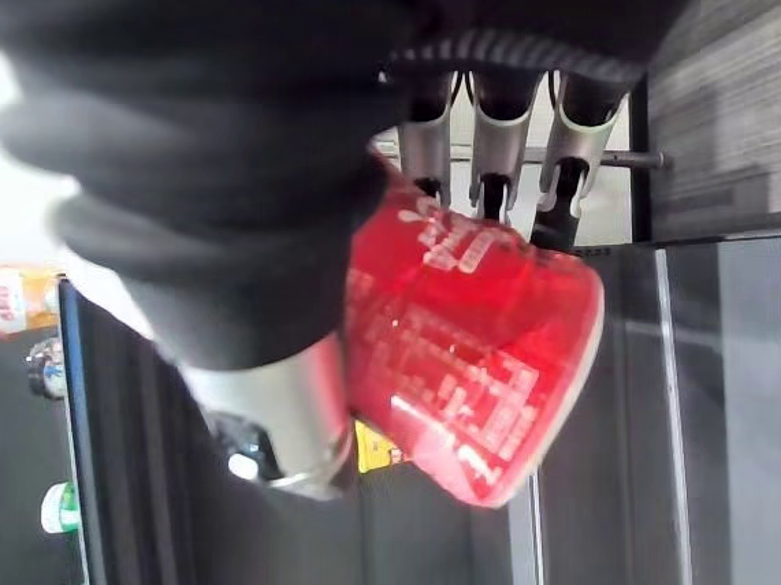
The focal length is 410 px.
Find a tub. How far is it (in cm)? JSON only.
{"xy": [478, 341], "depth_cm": 8.8}
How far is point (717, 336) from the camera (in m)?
0.626
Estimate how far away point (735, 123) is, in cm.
70.3
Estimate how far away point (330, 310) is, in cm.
7.0
